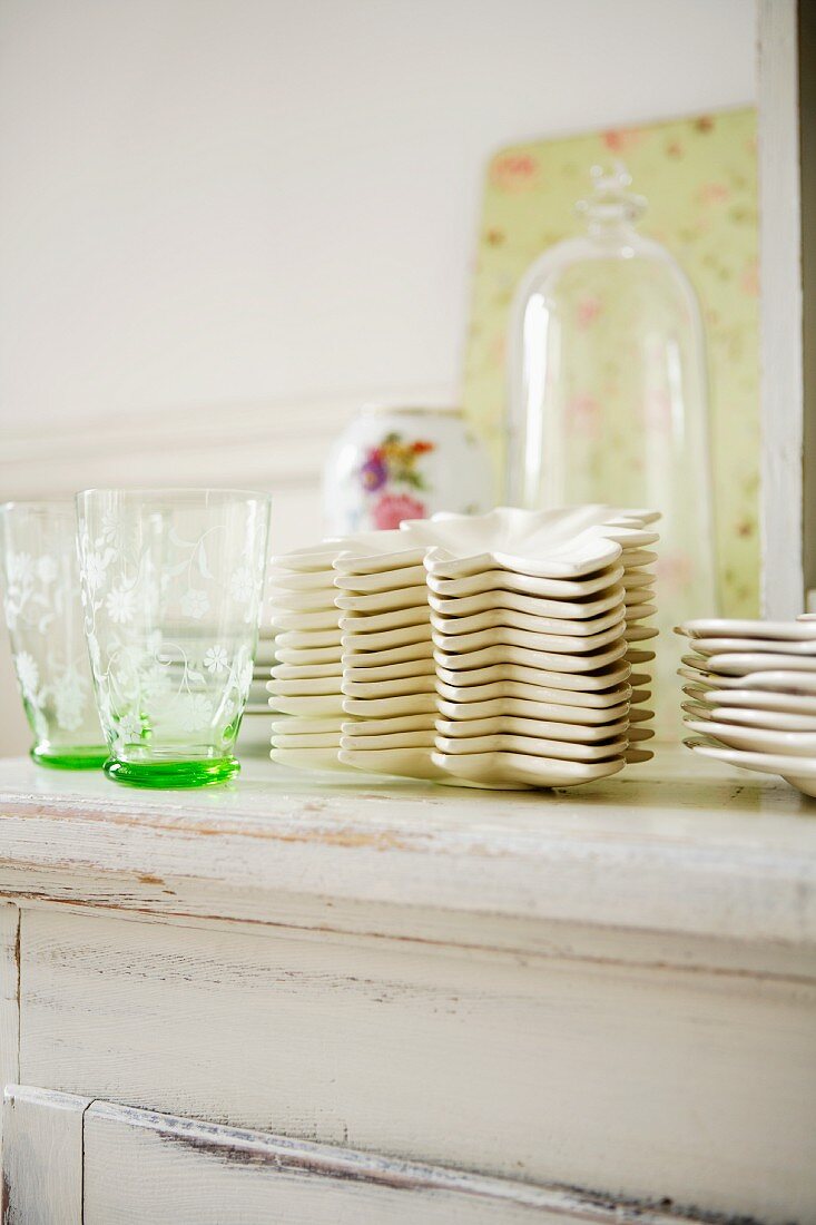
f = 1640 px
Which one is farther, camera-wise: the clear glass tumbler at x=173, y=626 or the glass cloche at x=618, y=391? the glass cloche
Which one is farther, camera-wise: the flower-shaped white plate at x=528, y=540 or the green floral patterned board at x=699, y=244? the green floral patterned board
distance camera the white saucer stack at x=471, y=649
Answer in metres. 0.608 metres
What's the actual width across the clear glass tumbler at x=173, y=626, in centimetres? 6.6 centimetres
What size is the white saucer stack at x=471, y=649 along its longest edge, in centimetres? 14.7 centimetres
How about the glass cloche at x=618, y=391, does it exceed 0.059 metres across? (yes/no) yes
